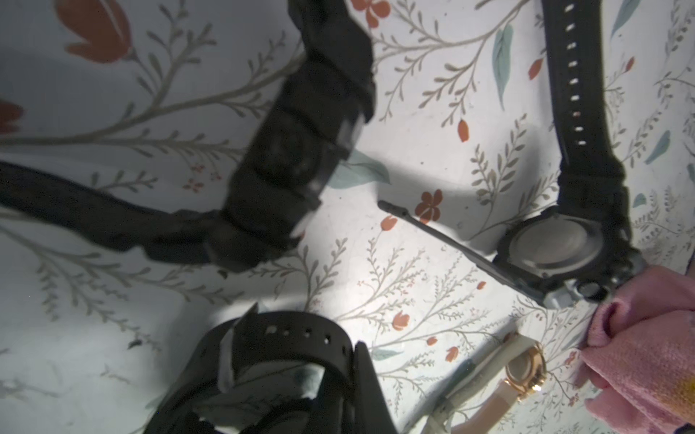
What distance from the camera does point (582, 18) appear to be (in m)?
0.096

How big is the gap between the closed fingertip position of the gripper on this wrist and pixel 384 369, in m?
0.058

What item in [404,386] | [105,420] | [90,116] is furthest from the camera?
[404,386]

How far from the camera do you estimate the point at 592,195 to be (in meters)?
0.118

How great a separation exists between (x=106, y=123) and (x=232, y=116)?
33 millimetres

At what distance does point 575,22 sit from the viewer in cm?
9.8

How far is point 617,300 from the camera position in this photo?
0.715 feet

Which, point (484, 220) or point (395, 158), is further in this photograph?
point (484, 220)

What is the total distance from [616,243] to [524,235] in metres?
0.035

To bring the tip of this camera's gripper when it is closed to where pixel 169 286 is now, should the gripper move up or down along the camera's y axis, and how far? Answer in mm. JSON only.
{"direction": "up", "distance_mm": 27}

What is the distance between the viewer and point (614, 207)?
112 millimetres

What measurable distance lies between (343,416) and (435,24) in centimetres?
13.6

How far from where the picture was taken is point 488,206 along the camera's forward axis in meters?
0.135

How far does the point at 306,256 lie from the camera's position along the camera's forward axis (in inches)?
4.04

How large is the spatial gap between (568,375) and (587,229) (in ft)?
0.717

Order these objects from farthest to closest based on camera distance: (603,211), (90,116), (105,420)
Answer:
(603,211), (105,420), (90,116)

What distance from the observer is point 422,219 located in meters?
0.120

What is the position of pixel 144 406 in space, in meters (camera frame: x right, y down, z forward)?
(-0.079, 0.069, 0.094)

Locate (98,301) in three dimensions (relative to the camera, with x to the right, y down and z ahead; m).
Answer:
(-0.081, 0.026, 0.080)

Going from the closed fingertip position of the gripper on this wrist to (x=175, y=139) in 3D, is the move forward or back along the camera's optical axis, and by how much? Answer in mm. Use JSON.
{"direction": "back", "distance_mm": 20}

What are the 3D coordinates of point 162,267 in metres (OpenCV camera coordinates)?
(-0.063, 0.016, 0.084)

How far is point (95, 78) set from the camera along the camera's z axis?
2.58 inches

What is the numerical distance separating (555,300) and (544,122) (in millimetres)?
89

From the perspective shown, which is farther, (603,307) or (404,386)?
(603,307)

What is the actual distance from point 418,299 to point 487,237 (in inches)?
2.10

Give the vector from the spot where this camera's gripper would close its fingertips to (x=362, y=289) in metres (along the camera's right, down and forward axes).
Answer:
(0.007, -0.017, 0.023)

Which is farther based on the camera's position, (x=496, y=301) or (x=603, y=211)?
(x=496, y=301)
